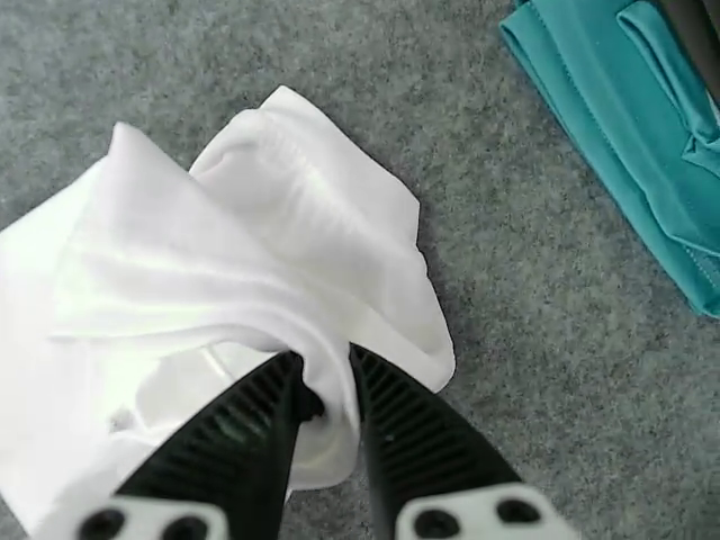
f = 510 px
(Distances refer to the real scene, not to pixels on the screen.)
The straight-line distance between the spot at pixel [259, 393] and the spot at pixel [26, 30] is 17.1 cm.
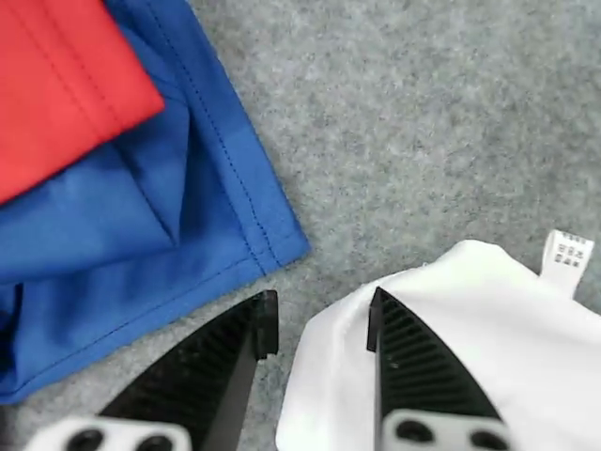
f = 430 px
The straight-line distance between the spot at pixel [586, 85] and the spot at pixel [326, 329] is 12.5 cm.
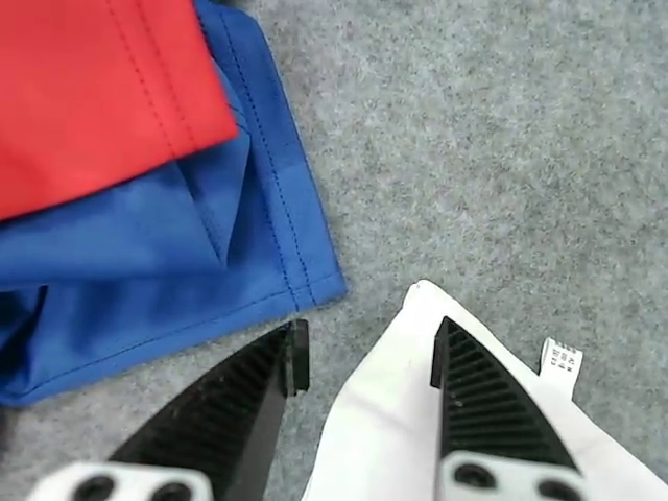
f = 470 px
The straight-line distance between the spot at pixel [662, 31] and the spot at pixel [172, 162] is 19.0 cm.
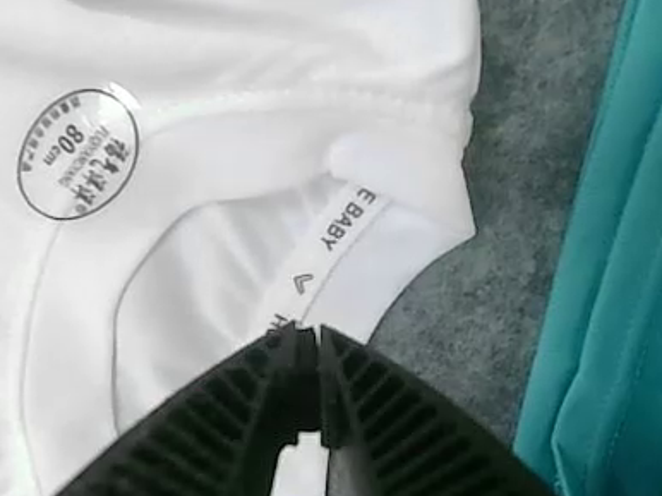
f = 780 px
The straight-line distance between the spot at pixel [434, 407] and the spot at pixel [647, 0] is 9.2 cm.
